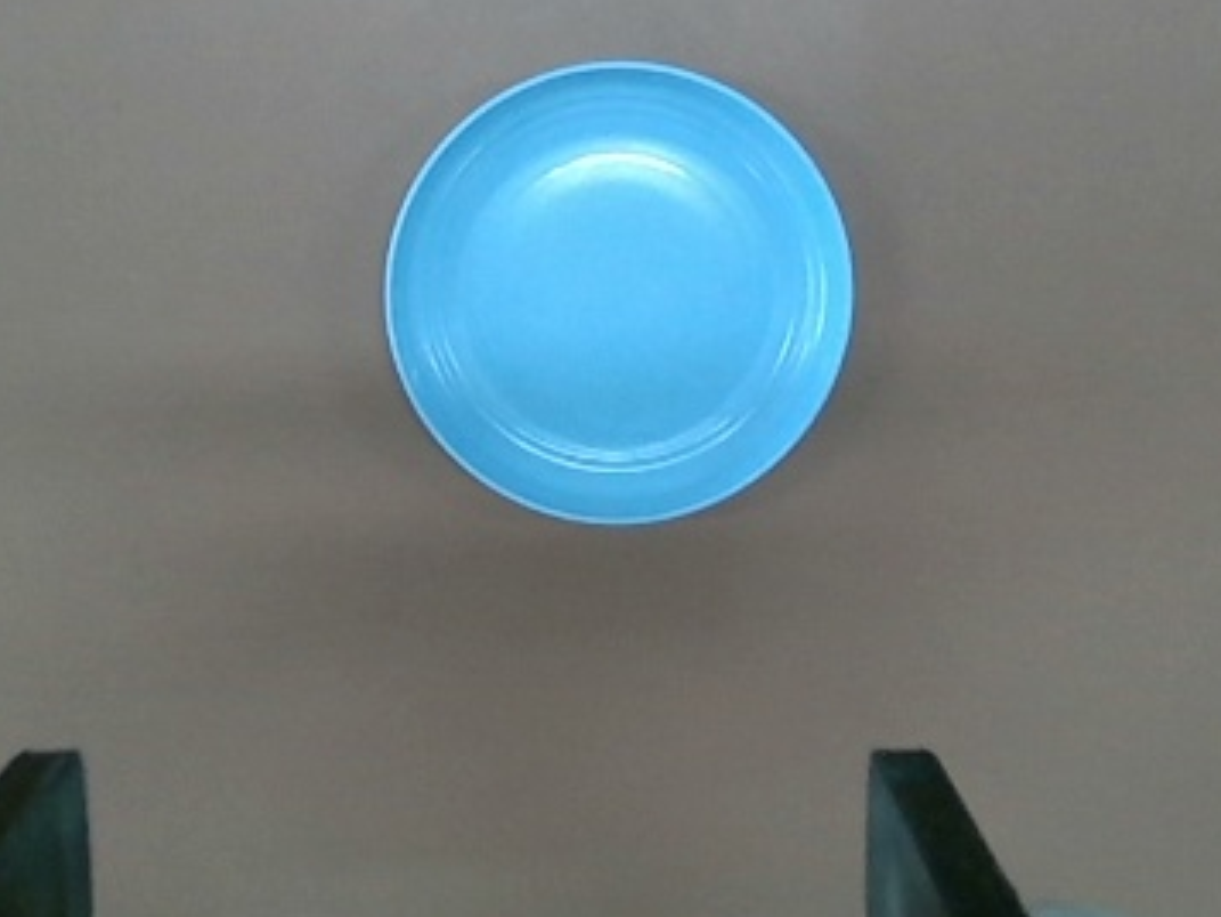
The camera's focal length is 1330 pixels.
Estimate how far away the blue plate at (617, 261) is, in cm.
56.0
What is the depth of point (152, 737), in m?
0.606
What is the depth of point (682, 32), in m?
0.568
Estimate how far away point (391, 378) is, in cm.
58.5
